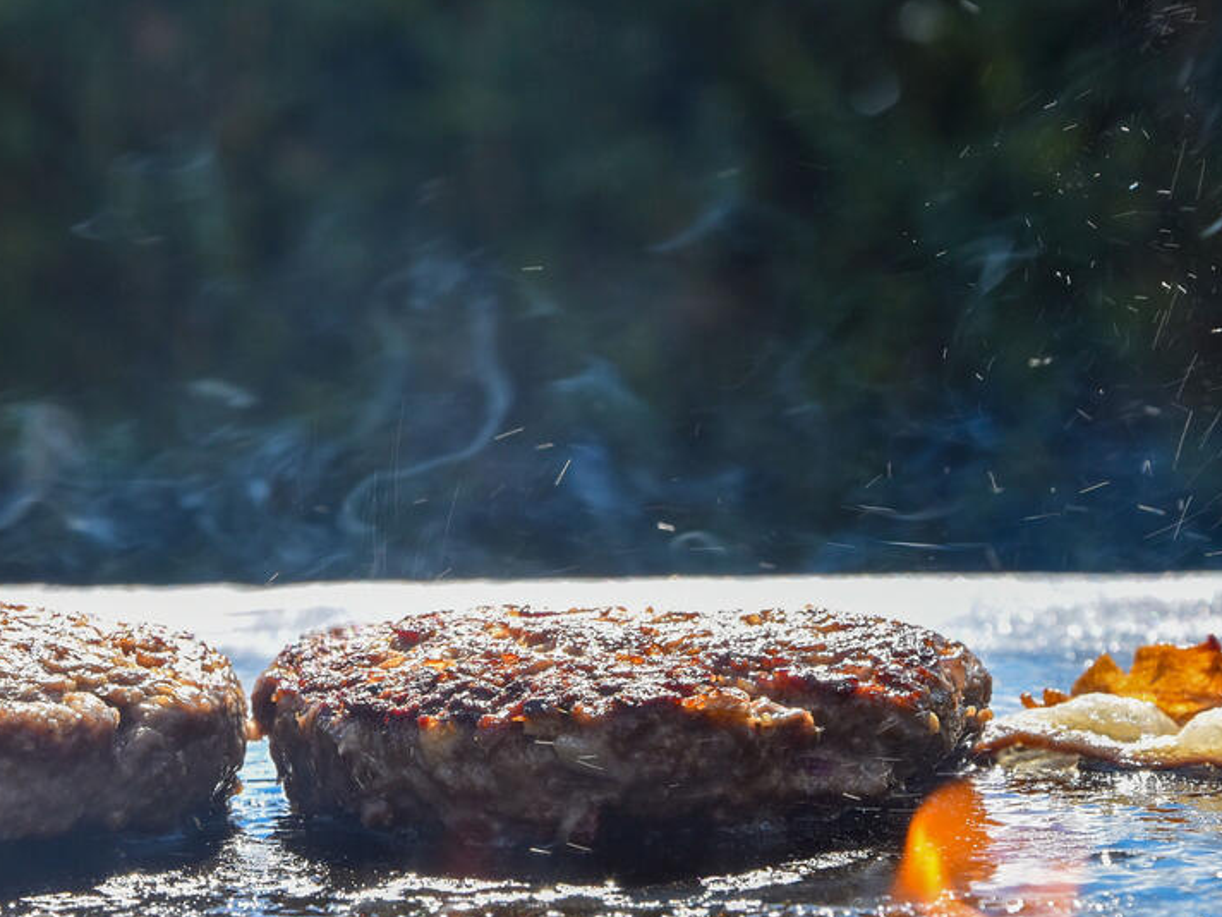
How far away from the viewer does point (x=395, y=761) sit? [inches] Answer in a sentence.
From the viewpoint of this photo, point (x=395, y=761) is 15.9in away.
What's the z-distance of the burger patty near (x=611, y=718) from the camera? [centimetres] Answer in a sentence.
The burger patty near (x=611, y=718) is at a depth of 39.6cm.
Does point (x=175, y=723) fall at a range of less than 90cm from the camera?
Yes
